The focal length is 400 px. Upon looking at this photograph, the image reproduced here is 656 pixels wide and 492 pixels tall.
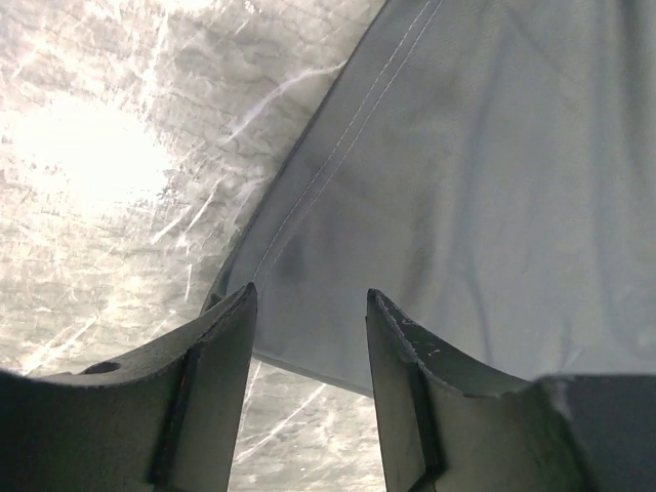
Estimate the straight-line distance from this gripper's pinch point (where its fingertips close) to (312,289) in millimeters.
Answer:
61

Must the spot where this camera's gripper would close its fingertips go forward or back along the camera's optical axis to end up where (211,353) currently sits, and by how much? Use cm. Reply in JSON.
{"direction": "back", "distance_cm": 5.5}

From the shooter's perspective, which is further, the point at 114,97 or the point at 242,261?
the point at 242,261

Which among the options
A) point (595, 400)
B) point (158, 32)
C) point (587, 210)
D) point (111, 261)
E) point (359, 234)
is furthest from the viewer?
point (587, 210)

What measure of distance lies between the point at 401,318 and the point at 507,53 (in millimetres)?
141

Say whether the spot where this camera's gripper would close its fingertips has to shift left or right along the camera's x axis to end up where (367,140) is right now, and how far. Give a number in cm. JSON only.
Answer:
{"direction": "right", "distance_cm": 2.4}

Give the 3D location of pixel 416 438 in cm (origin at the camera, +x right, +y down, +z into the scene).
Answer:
(1.5, 3.2, 6.7)

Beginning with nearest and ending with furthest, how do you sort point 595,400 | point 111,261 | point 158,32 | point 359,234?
point 595,400 < point 158,32 < point 111,261 < point 359,234

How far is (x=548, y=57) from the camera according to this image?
0.18m

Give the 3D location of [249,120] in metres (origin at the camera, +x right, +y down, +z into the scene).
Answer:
(-0.032, -0.053, 0.165)

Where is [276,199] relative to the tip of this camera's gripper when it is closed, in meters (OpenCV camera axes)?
(-0.017, -0.040, 0.034)

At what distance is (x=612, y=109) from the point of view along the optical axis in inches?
8.13

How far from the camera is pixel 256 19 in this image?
15.0 cm

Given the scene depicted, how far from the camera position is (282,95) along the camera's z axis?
0.539ft

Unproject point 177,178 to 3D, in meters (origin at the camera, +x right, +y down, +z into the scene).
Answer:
(-0.063, -0.029, 0.169)

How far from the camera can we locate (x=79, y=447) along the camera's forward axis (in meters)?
0.05

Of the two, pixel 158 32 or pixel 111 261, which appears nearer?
pixel 158 32

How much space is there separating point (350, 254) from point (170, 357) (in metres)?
0.13

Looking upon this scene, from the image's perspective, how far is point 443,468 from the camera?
0.203 feet

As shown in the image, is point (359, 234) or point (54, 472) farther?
point (359, 234)

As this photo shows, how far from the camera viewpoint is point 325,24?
0.512 feet

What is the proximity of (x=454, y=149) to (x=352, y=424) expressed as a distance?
0.612ft

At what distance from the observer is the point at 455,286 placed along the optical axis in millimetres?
234

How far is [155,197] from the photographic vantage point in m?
0.17

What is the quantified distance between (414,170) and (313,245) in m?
0.06

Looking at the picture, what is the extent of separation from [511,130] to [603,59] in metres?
0.05

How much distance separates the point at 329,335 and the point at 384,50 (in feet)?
0.48
